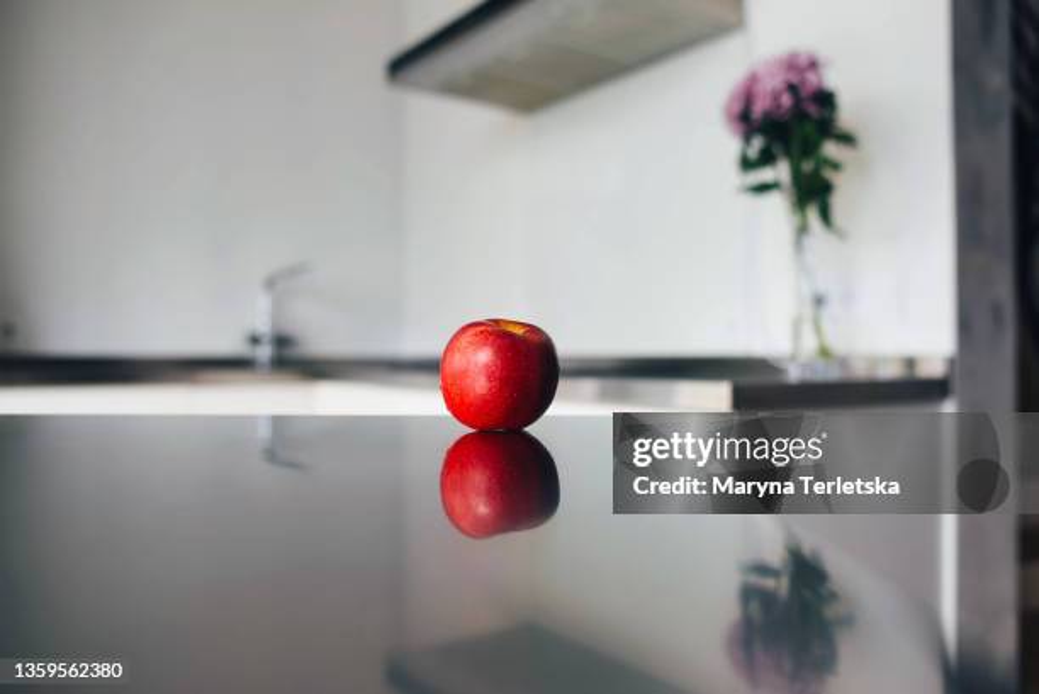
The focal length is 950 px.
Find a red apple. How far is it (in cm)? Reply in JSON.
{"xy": [498, 374], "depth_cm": 68.7}
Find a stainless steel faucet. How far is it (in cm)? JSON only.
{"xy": [265, 318], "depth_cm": 212.7}
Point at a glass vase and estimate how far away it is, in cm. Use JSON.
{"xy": [808, 311], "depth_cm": 141.2}
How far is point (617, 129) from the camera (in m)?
1.77
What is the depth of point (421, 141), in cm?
239.1
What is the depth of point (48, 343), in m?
1.91
